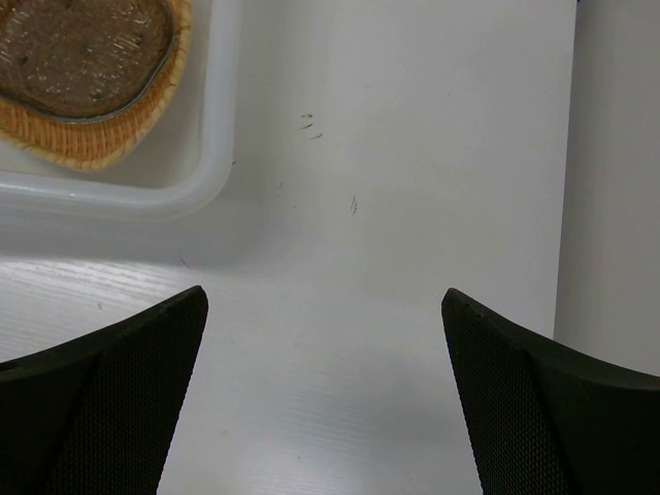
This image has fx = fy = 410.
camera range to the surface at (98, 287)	12.5 inches
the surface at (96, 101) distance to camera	12.4 inches
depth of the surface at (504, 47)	18.1 inches
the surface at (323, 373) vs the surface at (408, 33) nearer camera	The surface at (323, 373)
